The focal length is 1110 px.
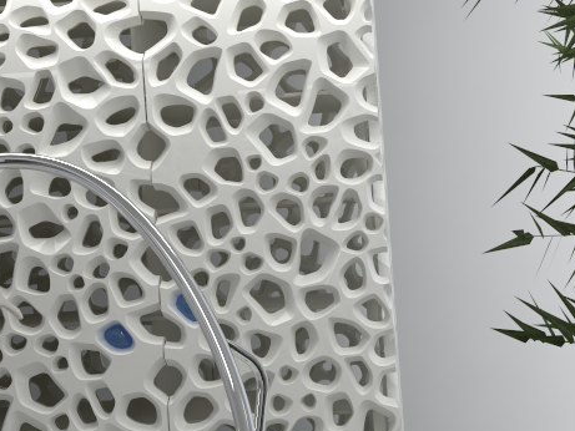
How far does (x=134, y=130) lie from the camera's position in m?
4.88

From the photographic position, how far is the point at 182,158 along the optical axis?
486 cm

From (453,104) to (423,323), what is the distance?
1411 mm

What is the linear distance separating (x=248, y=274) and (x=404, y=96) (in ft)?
8.46

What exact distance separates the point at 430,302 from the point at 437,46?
1.63 meters

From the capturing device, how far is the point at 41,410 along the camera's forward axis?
4936 mm

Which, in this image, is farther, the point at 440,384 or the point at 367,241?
the point at 440,384

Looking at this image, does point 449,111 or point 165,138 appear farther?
point 449,111

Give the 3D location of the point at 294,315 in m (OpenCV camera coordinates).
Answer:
(0.03, 0.43, 4.80)

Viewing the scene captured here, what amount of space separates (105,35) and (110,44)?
4 centimetres

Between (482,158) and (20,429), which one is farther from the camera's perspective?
(482,158)

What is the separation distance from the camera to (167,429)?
4858mm

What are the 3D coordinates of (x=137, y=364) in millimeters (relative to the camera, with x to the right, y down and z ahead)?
(-644, 647, 4872)

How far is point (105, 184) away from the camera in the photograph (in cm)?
404

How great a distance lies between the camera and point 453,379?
6.97 meters

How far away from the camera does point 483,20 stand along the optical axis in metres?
6.96

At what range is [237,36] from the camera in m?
4.83

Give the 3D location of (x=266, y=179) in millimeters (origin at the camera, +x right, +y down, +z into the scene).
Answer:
(-131, -226, 7104)

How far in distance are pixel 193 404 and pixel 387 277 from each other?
1.34 meters

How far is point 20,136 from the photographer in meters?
4.93

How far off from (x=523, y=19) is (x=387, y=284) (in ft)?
9.41
